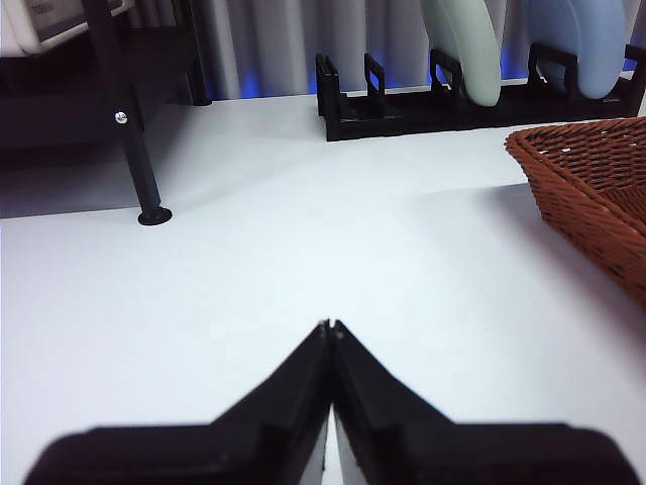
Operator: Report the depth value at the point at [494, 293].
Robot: I'd say 30.5 centimeters.
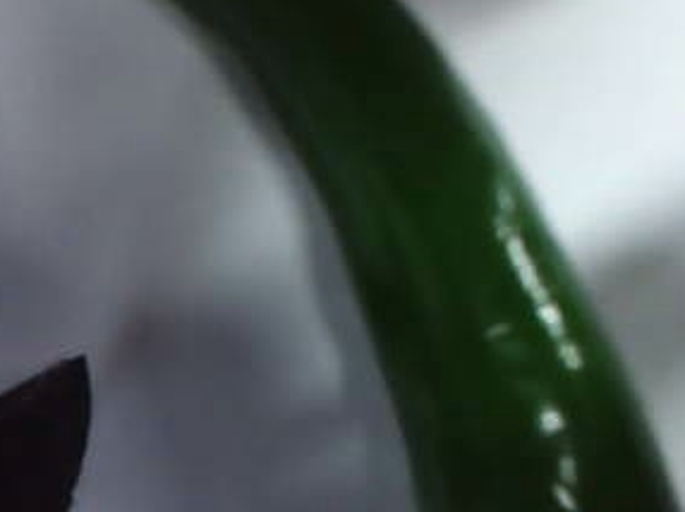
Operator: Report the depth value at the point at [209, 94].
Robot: I'd say 15.1 centimeters.
